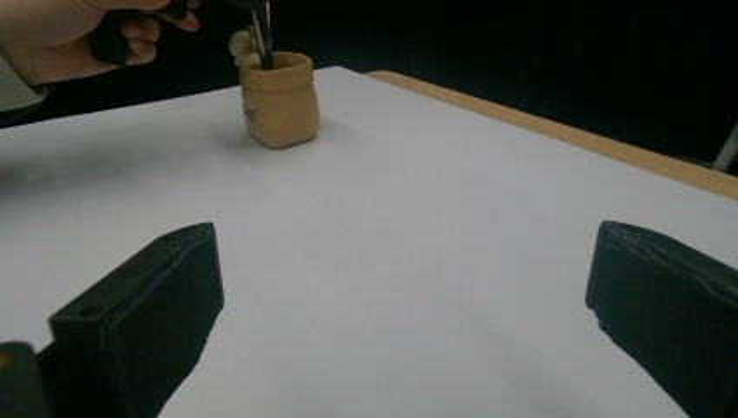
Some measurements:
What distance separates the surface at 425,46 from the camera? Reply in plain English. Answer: The estimated depth of the surface at 425,46 from the camera is 150.7 cm.
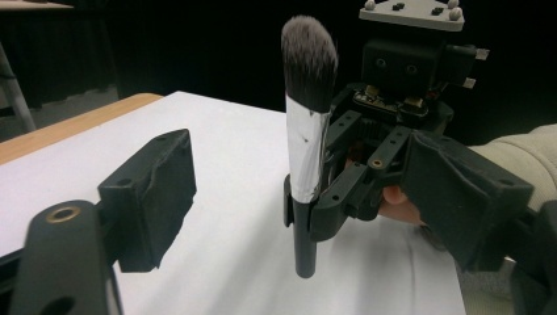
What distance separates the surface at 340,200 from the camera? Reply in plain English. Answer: The estimated depth of the surface at 340,200 from the camera is 12.6 cm.
